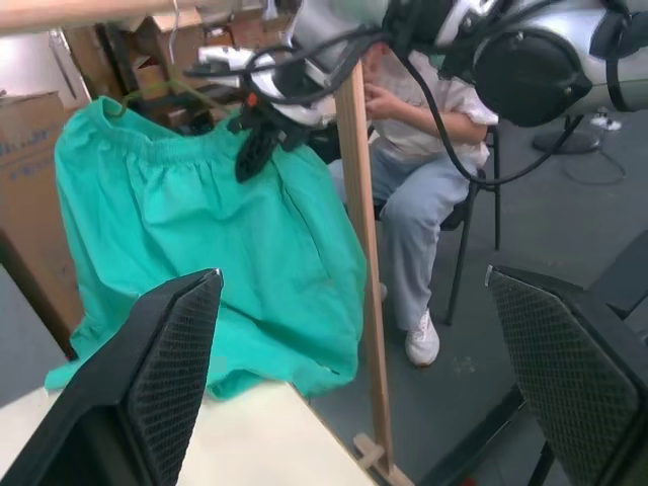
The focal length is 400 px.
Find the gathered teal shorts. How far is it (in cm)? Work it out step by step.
Position in the image: (192, 253)
Endpoints: (68, 243), (364, 259)
Size in pixels = √((364 − 68)² + (259 − 243)²) = 296 px
True size ≈ 30.3 cm
Distance = focal length × true size / size in pixels = 400 × 30.3 / 296 = 40.9 cm
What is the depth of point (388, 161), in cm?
117.6
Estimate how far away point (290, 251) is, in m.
0.405
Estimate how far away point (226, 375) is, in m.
0.328
